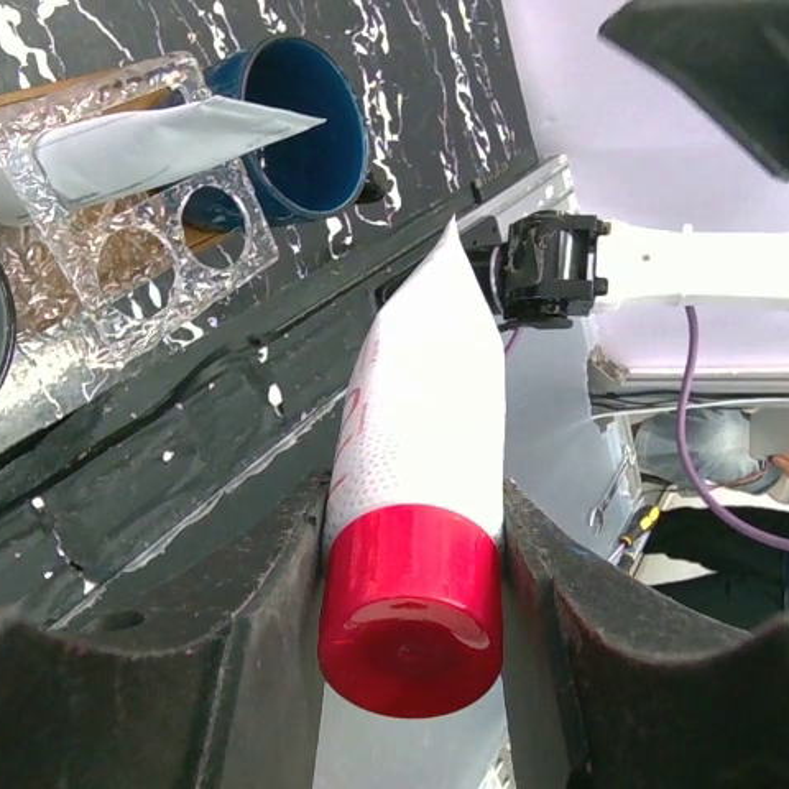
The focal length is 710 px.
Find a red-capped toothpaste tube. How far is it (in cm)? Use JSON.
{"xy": [413, 518], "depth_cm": 11.2}
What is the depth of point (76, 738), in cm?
4.3
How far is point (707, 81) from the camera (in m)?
0.183
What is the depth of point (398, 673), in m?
0.111
